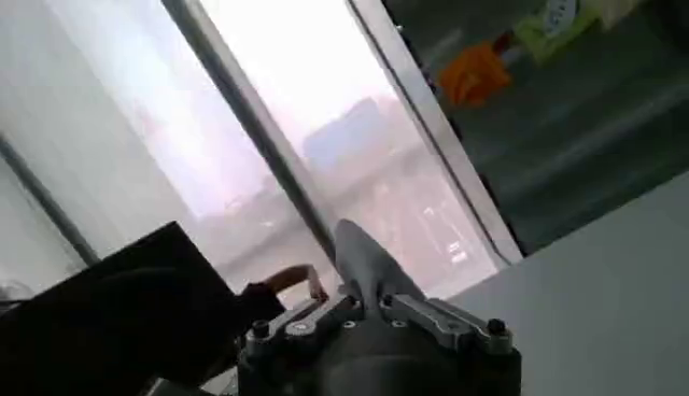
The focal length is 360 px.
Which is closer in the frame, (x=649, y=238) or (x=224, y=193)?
(x=649, y=238)

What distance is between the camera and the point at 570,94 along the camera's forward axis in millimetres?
1396

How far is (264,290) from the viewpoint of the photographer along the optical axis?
1702mm

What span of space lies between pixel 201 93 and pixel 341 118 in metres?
0.715

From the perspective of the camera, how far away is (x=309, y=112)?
1721 millimetres

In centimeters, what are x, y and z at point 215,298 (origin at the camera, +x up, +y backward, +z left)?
(-22.9, -84.4, 30.9)

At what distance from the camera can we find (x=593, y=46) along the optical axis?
1354mm

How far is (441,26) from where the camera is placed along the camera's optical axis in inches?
55.38

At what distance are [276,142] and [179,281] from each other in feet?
3.622

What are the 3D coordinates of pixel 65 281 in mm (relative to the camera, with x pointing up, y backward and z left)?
(-137, -613, 489)

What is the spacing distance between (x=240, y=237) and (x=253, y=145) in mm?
499

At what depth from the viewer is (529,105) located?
141.5 cm

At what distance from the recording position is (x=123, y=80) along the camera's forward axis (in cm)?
178.0

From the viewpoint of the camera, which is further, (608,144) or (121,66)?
(121,66)

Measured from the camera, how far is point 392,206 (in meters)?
1.776

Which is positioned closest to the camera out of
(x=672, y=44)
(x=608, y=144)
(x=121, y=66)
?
(x=608, y=144)

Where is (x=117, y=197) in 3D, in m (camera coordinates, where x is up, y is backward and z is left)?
(0.027, -1.921, 1.241)

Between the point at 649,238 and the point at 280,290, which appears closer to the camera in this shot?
the point at 649,238

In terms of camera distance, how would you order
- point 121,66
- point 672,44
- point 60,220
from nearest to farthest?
point 672,44 < point 121,66 < point 60,220

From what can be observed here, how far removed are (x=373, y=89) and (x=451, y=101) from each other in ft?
2.069

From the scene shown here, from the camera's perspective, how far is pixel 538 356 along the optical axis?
42.5 cm

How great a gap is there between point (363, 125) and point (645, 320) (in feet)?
4.671

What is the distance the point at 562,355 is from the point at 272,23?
170.1 cm
